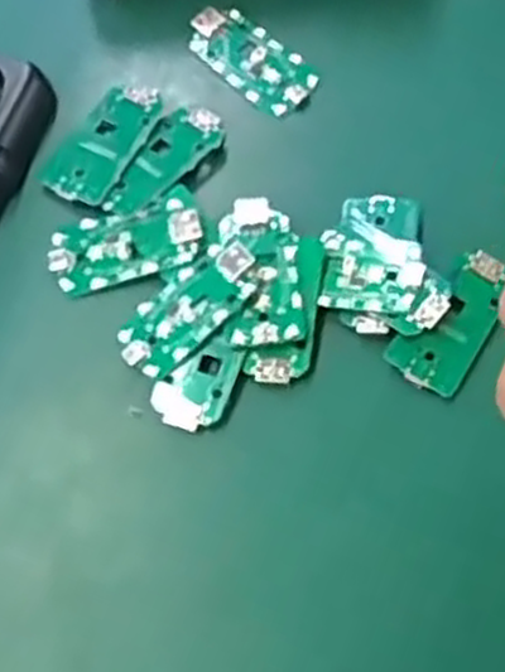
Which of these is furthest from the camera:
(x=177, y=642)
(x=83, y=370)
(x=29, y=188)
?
(x=29, y=188)

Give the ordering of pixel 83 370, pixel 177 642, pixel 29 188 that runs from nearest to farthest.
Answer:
1. pixel 177 642
2. pixel 83 370
3. pixel 29 188

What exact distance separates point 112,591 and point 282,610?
6.5 centimetres

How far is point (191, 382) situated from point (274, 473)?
50mm

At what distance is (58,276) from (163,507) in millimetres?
110

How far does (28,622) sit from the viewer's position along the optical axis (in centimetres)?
35.4

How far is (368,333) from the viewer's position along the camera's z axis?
384mm

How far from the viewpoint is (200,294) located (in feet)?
1.277

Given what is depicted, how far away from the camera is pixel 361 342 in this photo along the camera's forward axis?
384 millimetres

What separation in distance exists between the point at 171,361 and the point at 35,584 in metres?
0.100

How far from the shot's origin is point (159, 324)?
15.39 inches

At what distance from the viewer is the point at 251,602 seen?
361 mm

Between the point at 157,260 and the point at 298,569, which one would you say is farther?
the point at 157,260

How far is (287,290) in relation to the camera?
0.387 metres

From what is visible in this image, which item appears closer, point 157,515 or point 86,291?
point 157,515

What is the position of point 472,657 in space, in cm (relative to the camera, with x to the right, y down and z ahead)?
(8.8, 13.0, 35.9)

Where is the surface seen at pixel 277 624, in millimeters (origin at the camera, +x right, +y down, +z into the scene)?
(9, 114, 360)

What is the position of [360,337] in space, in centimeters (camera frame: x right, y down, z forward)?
(4.5, 0.1, 38.5)

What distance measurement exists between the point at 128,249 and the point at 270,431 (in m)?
0.101

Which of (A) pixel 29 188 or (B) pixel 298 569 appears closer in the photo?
(B) pixel 298 569

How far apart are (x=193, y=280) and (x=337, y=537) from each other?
120 millimetres

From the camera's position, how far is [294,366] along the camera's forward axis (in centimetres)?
38.1

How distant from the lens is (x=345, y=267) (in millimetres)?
395
